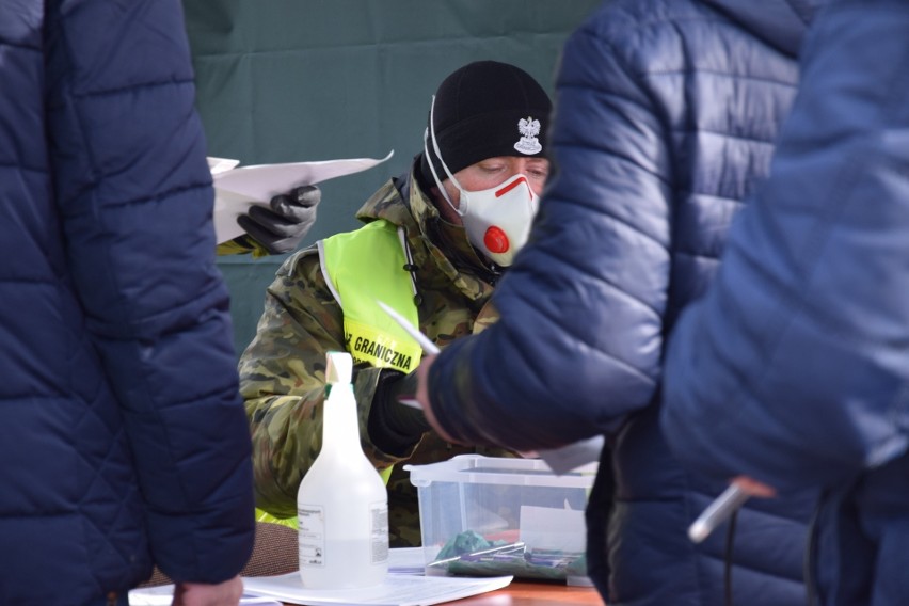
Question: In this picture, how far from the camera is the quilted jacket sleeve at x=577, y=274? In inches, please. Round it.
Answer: That's 71 inches.

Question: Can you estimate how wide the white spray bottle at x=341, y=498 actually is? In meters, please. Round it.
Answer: About 0.10 meters.

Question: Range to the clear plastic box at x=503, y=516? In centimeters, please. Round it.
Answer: Looks like 242 centimeters.

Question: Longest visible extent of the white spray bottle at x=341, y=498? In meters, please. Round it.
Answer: It measures roughly 0.27 meters.

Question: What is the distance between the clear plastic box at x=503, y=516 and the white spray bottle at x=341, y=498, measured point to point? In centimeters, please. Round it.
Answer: Roughly 24 centimeters in a straight line.

